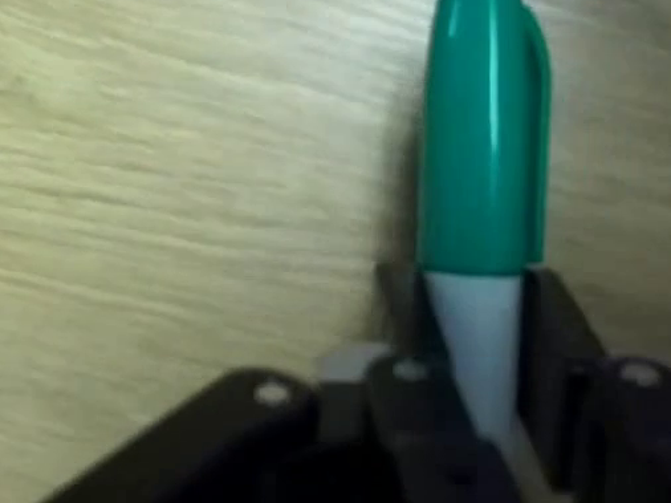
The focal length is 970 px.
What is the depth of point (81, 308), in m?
0.23
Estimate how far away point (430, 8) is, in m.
0.21
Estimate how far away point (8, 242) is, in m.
0.23
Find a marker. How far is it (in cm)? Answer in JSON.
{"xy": [486, 76], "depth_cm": 15.4}
